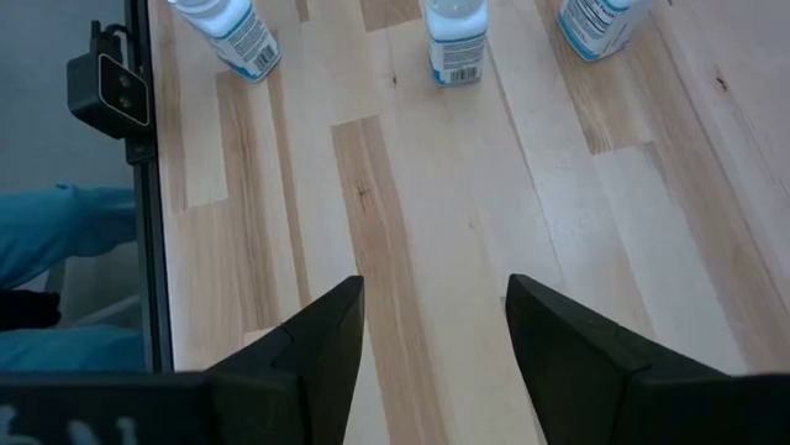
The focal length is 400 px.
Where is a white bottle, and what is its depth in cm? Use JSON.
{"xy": [451, 36], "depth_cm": 24.8}
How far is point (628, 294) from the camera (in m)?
0.253
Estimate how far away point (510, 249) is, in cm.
26.9
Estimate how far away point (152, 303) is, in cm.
29.1
